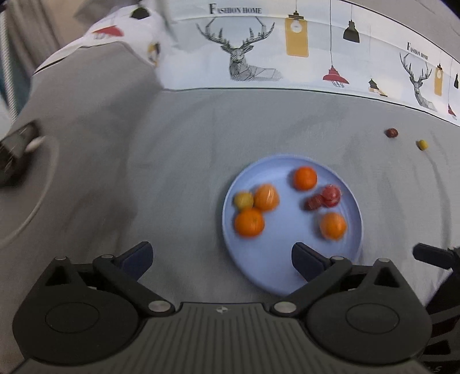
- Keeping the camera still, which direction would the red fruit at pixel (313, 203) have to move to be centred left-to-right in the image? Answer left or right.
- Left.
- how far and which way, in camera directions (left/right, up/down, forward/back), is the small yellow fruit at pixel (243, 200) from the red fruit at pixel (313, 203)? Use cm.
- Left by 10.2 cm, then up by 0.5 cm, then back by 0.9 cm.
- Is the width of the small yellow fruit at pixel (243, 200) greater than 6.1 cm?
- No.
